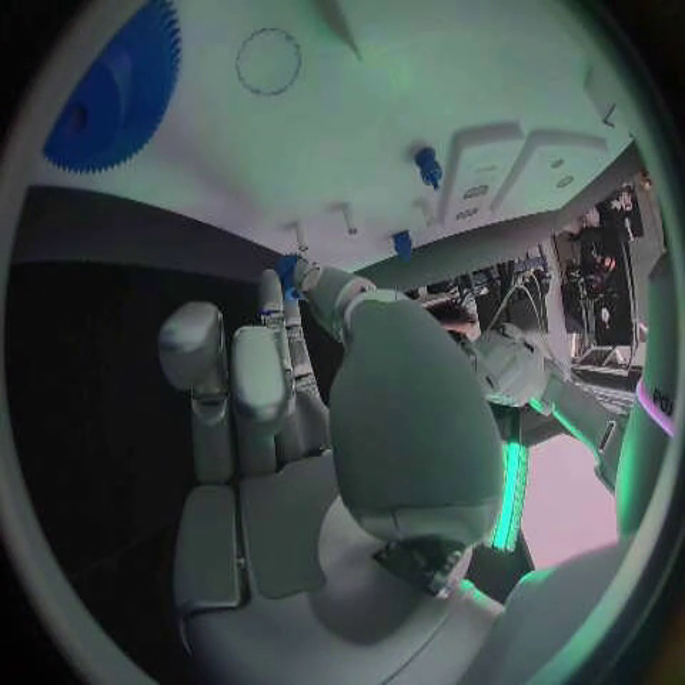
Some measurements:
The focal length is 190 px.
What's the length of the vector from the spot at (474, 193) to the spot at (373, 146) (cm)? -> 11.2 cm
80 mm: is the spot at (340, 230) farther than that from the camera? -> yes
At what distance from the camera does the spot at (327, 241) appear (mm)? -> 189 mm
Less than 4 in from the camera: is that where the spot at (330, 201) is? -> no
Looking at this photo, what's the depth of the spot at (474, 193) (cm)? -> 12.7 cm
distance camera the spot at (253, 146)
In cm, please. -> 7.0 cm
